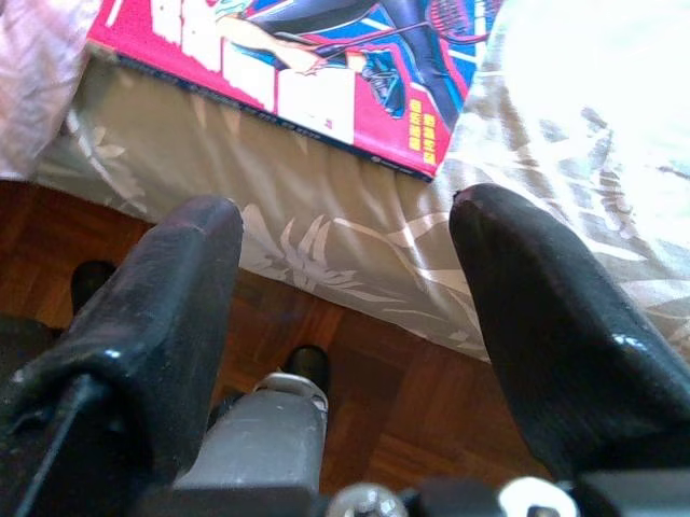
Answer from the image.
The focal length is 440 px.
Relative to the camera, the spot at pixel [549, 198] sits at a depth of 10.4 inches.
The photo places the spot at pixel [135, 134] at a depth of 10.7 inches.
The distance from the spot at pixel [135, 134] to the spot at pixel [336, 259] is 6.0 inches.
